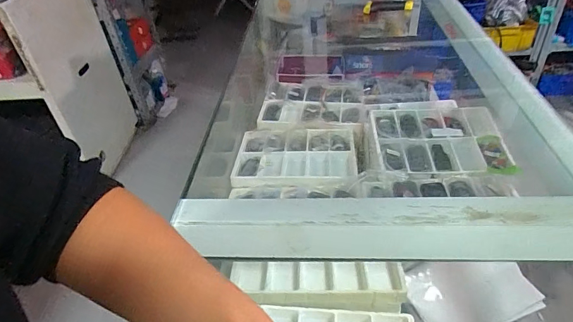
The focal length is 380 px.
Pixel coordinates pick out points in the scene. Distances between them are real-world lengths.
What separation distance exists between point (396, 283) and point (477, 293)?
29.4 centimetres

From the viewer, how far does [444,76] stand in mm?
2060

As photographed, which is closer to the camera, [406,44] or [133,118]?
[406,44]

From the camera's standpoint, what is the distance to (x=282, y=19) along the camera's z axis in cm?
117.8

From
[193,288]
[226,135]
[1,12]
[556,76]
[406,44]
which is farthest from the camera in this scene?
[556,76]

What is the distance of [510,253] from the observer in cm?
39.1

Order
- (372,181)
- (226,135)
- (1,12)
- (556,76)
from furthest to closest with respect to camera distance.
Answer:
(556,76), (1,12), (226,135), (372,181)

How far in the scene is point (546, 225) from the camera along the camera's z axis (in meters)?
0.420

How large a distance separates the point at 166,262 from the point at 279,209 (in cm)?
22.9

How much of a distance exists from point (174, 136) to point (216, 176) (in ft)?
5.306

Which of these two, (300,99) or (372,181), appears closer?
(372,181)

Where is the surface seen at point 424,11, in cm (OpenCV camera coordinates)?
(45.4, -49.5, 123.3)

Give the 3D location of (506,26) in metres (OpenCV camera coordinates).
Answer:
(1.141, -0.696, 1.927)

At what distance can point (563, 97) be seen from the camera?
2.054 m

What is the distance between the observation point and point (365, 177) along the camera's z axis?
2.218 feet

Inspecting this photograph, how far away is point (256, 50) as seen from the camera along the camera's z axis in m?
1.790

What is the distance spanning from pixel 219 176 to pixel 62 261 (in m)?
0.465

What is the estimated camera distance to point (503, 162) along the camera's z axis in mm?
667

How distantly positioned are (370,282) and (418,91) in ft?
2.292

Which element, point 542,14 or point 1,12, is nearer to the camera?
point 1,12

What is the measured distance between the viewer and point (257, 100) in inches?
43.78

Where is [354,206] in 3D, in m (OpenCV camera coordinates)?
(0.083, 0.055, 0.457)

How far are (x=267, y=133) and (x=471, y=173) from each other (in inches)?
16.39
